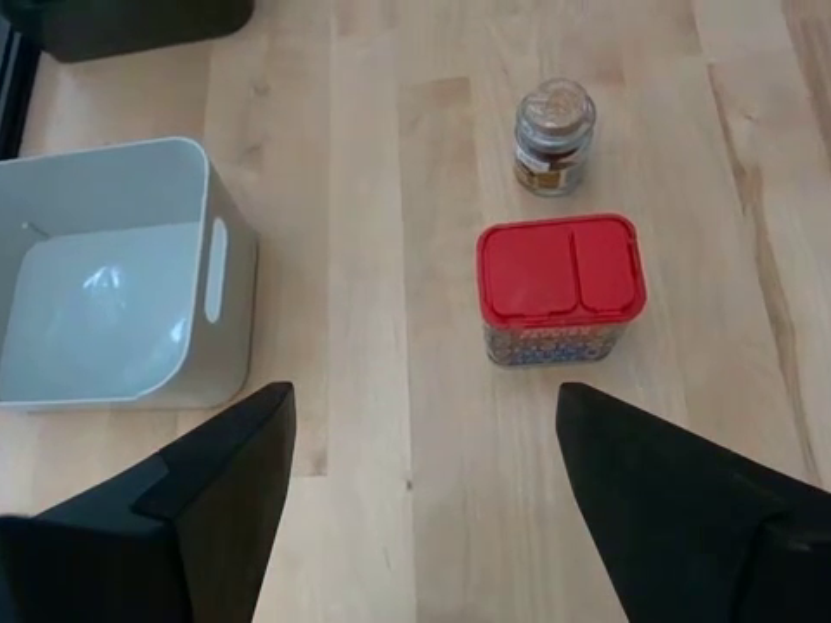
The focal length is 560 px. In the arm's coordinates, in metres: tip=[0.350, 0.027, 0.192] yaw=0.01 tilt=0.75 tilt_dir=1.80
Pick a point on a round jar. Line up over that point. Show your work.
Round jar: at (554, 134)
Going straight down, the gripper lands at: (473, 490)
Gap right in the picture: about 0.054 m
Gap up in the picture: about 0.164 m
Picture right, in the arm's axes = (cos(yaw), sin(yaw)) = (cos(0.01), sin(0.01)) = (1.000, 0.010)
Picture up, in the arm's axes = (-sin(yaw), cos(yaw)) = (-0.010, 1.000)
Move = gap right * picture right + gap up * picture up = 0.054 * (1.000, 0.010) + 0.164 * (-0.010, 1.000) = (0.052, 0.165) m
Goal = tip + move = (0.350, 0.027) + (0.052, 0.165) = (0.402, 0.192) m
Length of the move = sqrt(0.052^2 + 0.165^2) = 0.173 m
Lined up before the move (within 0.02 m)? 0.173 >= 0.02, so no
